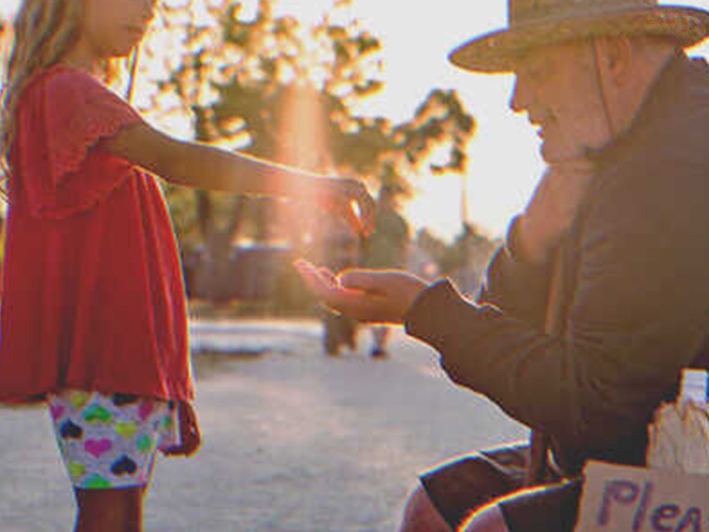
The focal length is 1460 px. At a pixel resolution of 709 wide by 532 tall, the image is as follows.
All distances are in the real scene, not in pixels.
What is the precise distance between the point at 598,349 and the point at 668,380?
10cm

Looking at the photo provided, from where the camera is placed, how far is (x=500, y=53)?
8.12 ft

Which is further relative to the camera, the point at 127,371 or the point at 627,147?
the point at 127,371

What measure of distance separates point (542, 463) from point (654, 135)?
0.55 metres

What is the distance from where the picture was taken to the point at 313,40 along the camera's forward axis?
147 feet

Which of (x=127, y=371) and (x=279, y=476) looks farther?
(x=279, y=476)

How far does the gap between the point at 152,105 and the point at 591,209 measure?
38.8 meters

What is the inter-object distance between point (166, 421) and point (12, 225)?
486 mm

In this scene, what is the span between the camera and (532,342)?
2.04 metres

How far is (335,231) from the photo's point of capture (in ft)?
63.7

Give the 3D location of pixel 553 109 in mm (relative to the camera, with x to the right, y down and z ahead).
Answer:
(306, -241, 2247)

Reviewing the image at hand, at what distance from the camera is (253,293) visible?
48.3 m

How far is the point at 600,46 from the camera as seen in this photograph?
2.20 metres

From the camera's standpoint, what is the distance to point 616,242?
6.41ft

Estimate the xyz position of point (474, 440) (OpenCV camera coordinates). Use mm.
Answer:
(671, 971, 8169)

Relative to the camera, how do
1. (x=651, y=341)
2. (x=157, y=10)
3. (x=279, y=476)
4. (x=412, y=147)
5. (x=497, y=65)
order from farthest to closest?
(x=412, y=147), (x=279, y=476), (x=157, y=10), (x=497, y=65), (x=651, y=341)

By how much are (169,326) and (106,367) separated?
17 cm

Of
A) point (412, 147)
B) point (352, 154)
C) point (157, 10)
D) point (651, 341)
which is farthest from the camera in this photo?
point (412, 147)

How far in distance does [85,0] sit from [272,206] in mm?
65277

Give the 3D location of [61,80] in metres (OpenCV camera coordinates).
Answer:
(-0.56, -0.36, 2.81)

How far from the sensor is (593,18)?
7.09 ft

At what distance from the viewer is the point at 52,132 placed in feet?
9.07

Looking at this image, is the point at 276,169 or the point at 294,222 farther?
the point at 294,222
